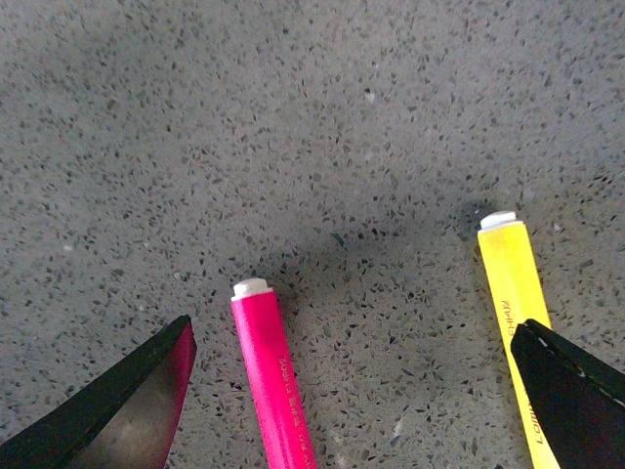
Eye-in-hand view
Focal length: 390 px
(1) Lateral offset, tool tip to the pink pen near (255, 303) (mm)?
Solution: left: 27 millimeters
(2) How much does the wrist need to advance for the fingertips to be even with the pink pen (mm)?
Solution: about 26 millimeters
